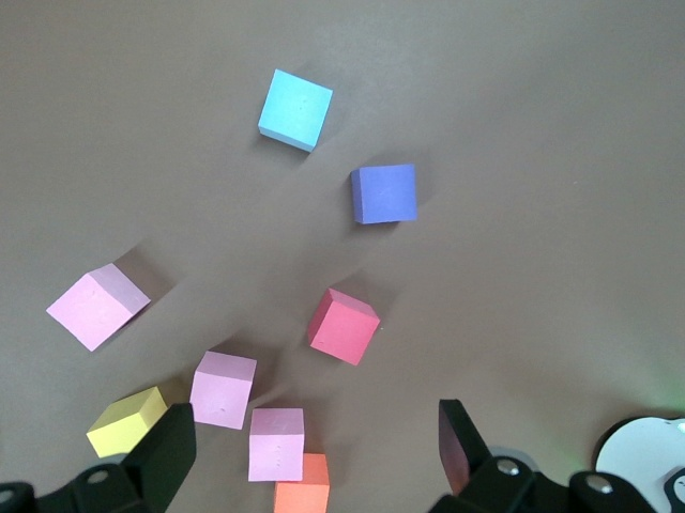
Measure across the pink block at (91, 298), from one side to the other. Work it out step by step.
Physical span ≈ 6.3 cm
Edges: (76, 282), (119, 328)
Span in the image = sqrt((119 - 76)^2 + (328 - 282)^2) = 63 px
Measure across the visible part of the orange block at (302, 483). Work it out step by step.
Physical span ≈ 6.2 cm
Edges: (276, 483), (329, 483)
Span in the image = 329 - 276 = 53 px
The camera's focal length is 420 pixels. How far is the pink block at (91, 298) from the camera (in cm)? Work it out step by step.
Distance = focal length * physical span / span in the image = 420 * 6.3 / 63 = 42.0 cm
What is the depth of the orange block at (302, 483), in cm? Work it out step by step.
Distance = focal length * physical span / span in the image = 420 * 6.2 / 53 = 49.1 cm
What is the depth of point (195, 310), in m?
0.495
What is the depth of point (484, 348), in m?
0.552
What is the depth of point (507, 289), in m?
0.542
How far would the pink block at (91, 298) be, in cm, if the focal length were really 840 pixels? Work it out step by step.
Distance = focal length * physical span / span in the image = 840 * 6.3 / 63 = 84.0 cm
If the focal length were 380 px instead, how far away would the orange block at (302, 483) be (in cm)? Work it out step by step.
Distance = focal length * physical span / span in the image = 380 * 6.2 / 53 = 44.5 cm
